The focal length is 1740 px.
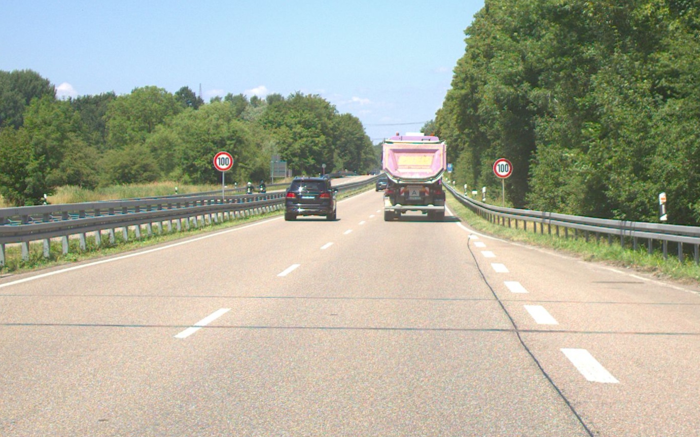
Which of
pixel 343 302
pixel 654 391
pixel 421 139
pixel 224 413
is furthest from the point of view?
pixel 421 139

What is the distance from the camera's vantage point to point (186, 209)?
175ft

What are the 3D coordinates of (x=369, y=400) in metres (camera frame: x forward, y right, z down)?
(12.54, 0.14, 1.30)

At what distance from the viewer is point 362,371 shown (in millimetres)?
14496

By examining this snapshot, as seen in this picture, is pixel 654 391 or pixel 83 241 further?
pixel 83 241

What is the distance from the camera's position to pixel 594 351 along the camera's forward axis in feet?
54.4

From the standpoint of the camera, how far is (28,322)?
19.2 metres

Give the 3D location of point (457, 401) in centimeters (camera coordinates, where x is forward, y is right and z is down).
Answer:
(1247, 77, 131)

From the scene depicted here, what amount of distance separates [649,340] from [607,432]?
7.12m

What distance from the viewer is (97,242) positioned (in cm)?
3925

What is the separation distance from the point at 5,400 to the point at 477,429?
3439 mm

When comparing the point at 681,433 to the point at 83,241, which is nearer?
the point at 681,433

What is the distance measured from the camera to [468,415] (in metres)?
11.7

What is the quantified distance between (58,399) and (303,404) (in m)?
1.72

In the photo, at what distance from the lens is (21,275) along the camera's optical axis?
92.7ft

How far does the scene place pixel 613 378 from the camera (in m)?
14.2

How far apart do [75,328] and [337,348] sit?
3.21 metres

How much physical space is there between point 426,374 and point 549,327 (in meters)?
5.25

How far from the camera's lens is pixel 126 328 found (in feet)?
60.5

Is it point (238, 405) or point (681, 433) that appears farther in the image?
point (238, 405)

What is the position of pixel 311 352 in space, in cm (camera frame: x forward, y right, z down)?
(1607, -35, 123)

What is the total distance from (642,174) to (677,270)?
10.0 metres

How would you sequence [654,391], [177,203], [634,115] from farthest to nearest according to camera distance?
[177,203] → [634,115] → [654,391]
